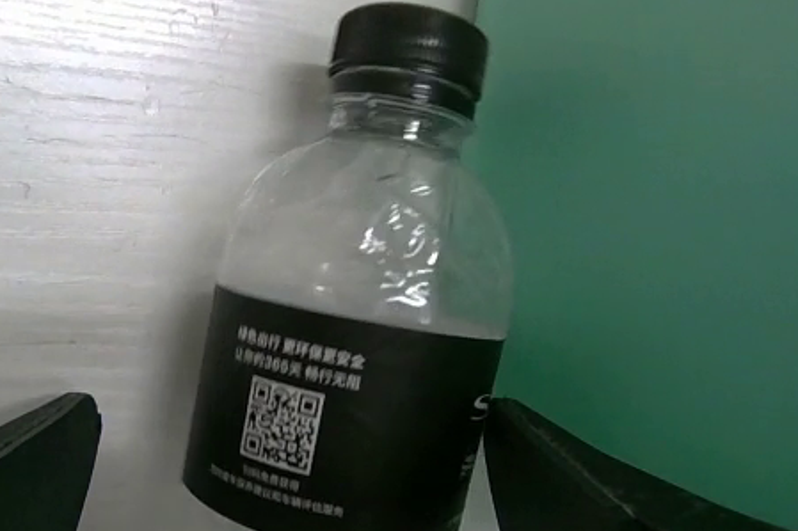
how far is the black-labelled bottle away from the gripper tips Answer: 38 mm.
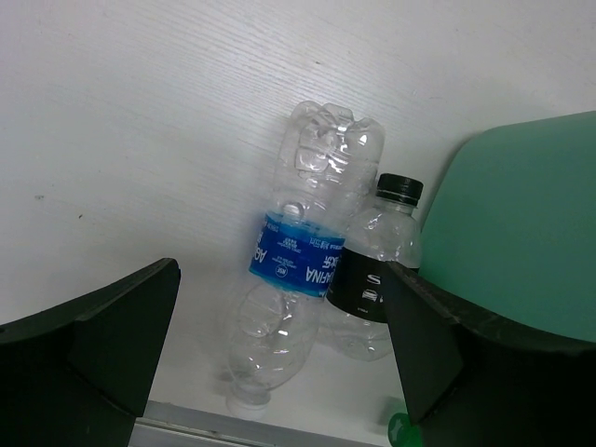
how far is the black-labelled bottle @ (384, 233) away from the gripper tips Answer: 127 mm.
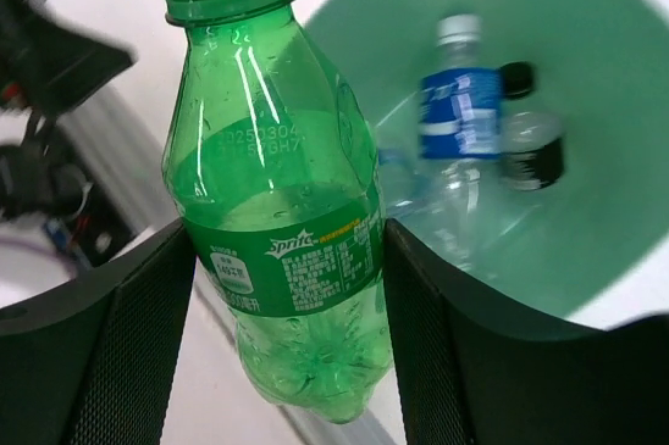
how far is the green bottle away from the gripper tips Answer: 45 mm.
